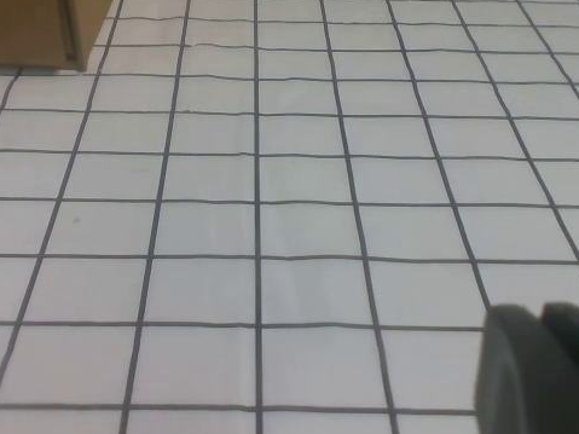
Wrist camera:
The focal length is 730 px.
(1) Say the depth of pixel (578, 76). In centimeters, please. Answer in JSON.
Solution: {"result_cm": 46.2}
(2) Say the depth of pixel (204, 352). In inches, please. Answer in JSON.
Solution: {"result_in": 11.0}
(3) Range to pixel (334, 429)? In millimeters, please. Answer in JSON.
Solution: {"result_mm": 257}
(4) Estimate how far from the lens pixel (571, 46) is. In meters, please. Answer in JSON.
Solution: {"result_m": 0.493}
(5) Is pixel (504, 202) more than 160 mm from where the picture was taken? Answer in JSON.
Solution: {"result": true}
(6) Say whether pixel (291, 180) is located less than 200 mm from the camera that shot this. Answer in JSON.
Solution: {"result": false}
